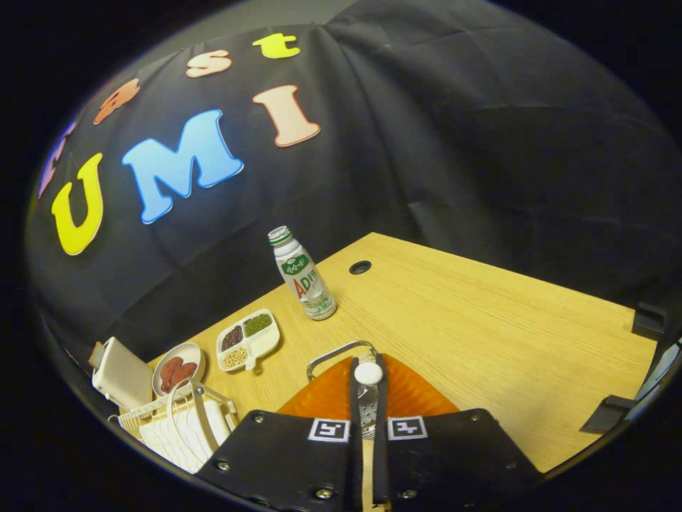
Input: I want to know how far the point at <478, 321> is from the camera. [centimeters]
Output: Approximately 27.1 centimeters.
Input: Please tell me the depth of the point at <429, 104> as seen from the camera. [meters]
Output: Approximately 0.589 meters.
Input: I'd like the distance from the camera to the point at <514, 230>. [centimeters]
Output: Approximately 56.5 centimeters.
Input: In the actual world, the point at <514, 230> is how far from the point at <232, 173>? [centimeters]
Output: Approximately 90.2 centimeters.
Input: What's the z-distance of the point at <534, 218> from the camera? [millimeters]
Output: Approximately 490 millimeters.
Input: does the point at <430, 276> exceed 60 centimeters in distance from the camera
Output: No.
